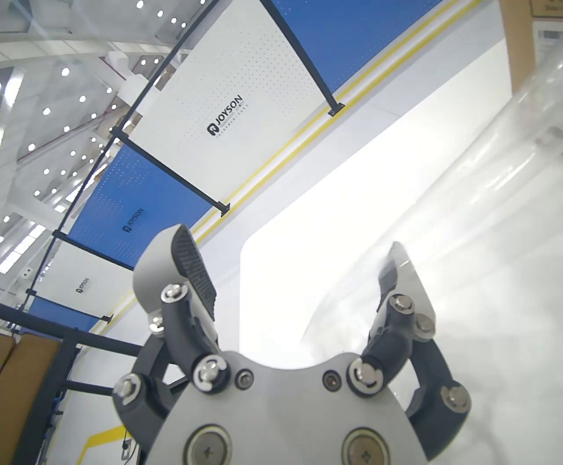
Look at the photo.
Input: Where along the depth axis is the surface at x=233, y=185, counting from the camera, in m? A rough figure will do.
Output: about 2.2 m
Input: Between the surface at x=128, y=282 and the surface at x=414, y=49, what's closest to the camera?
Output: the surface at x=414, y=49
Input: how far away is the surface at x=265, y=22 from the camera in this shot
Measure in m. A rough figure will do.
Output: about 1.4 m
